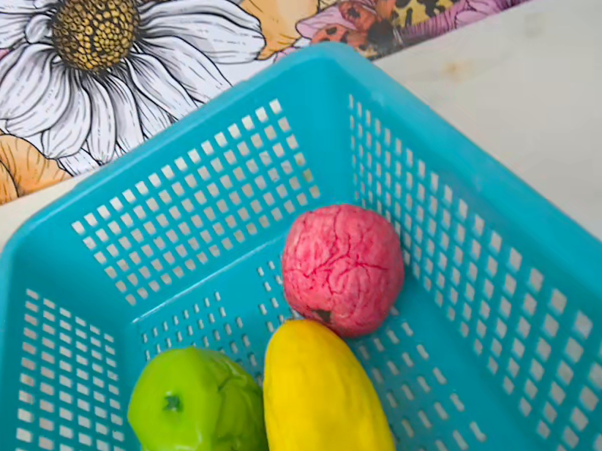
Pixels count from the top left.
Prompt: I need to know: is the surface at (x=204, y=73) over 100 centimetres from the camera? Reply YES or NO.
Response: NO

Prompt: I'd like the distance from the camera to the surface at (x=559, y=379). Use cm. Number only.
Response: 21.5

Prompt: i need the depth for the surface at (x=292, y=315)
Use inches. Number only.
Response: 13.1

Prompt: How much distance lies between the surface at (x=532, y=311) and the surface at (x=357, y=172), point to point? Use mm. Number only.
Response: 153

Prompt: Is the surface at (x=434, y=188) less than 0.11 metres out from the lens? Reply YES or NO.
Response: NO

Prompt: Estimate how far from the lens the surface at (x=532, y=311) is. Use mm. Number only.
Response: 214

